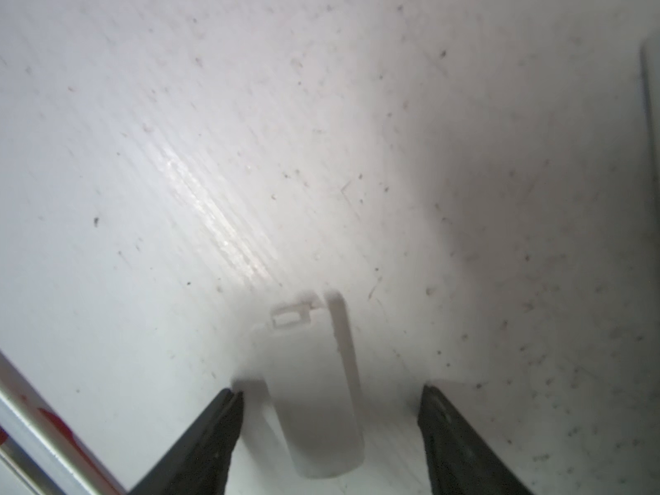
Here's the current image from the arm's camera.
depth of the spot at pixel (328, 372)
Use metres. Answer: roughly 0.095 meters
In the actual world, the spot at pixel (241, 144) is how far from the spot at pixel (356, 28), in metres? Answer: roughly 0.044 meters
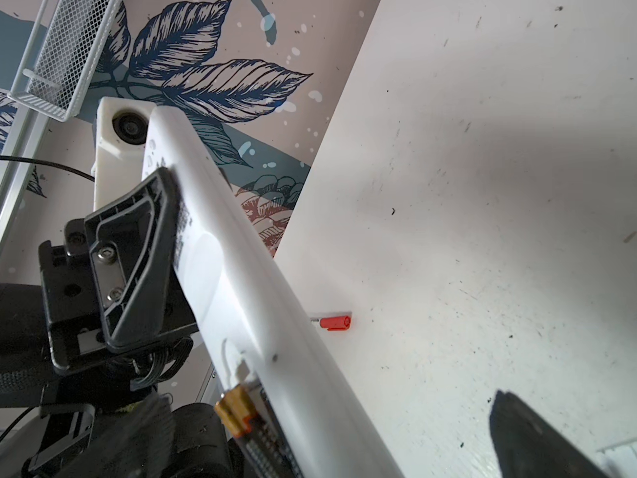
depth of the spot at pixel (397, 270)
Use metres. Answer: roughly 0.328 meters
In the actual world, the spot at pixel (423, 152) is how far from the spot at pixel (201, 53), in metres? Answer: roughly 0.378 meters
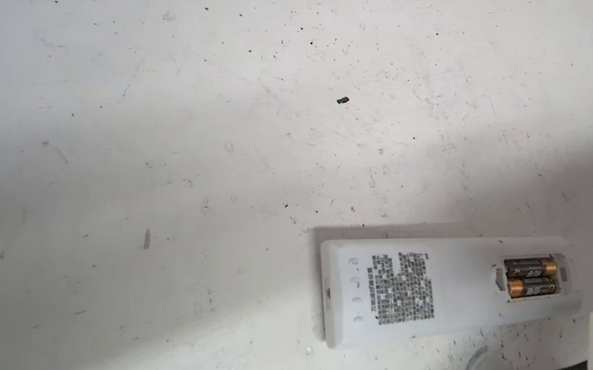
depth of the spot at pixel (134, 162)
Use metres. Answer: roughly 0.206 meters
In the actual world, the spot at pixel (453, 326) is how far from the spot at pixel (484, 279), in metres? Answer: roughly 0.034 meters
